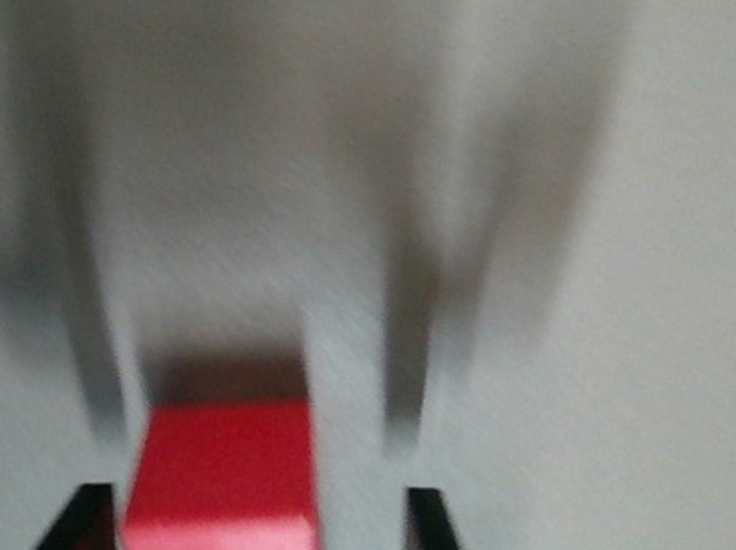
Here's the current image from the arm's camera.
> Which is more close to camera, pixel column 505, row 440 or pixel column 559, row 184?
pixel column 559, row 184
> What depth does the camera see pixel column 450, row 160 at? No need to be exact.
about 135 mm
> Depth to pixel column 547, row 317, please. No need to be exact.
about 151 mm
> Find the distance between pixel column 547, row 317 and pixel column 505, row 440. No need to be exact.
about 30 mm
